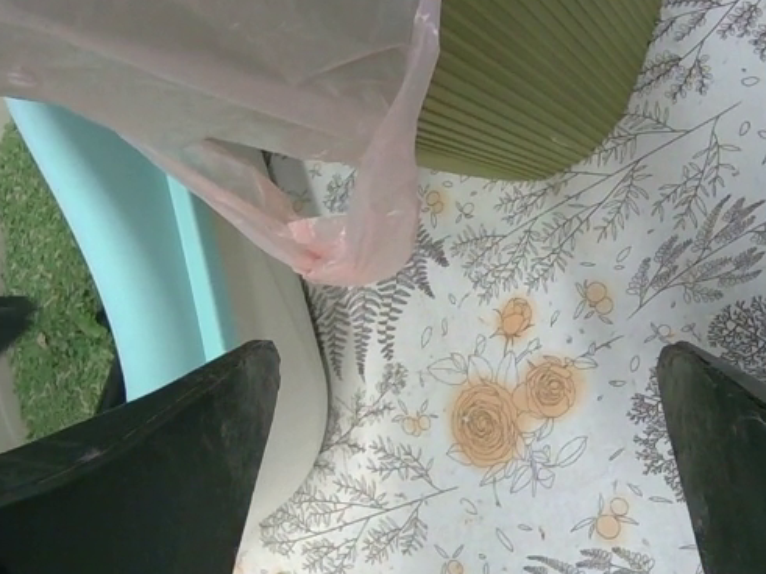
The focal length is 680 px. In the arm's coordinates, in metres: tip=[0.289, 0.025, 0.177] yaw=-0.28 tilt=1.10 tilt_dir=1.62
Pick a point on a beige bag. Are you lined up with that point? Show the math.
Beige bag: at (114, 0)
Where the gripper would land, going straight down: (685, 353)
Gap right in the image: about -0.023 m
Gap up in the image: about 0.058 m
Image right, in the arm's axes = (cos(yaw), sin(yaw)) = (cos(-0.28), sin(-0.28)) = (0.961, -0.276)
Image up, in the arm's axes = (-sin(yaw), cos(yaw)) = (0.276, 0.961)
Move = gap right * image right + gap up * image up = -0.023 * (0.961, -0.276) + 0.058 * (0.276, 0.961) = (-0.006, 0.062) m
Goal = tip + move = (0.289, 0.025) + (-0.006, 0.062) = (0.283, 0.087) m
Distance to move = sqrt((-0.006)^2 + 0.062^2) = 0.062 m
Lined up (within 0.02 m)? 0.062 >= 0.02, so no
